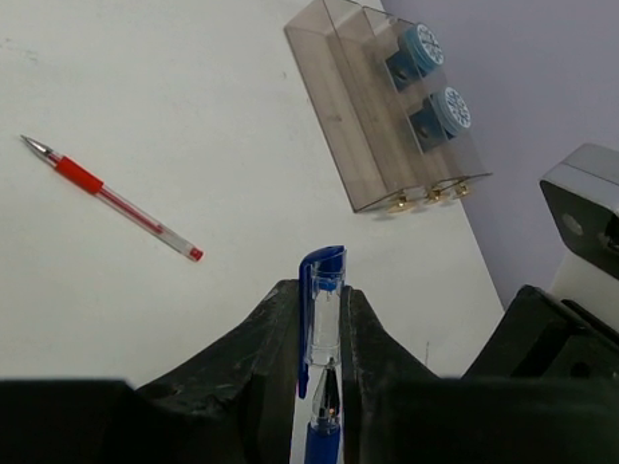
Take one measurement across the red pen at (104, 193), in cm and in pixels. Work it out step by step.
Actual span ≈ 13.6 cm
Edges: (22, 136), (198, 259)
Span in pixels = sqrt((198 - 22)^2 + (259 - 136)^2) = 215 px
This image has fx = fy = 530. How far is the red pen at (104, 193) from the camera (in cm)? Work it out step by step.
Distance from the camera = focal length * actual span / span in pixels = 530 * 13.6 / 215 = 33.5 cm
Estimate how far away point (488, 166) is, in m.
0.771
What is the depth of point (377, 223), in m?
0.576
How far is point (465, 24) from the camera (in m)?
0.762
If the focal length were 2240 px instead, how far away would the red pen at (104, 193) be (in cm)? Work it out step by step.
Distance from the camera = focal length * actual span / span in pixels = 2240 * 13.6 / 215 = 141.7 cm
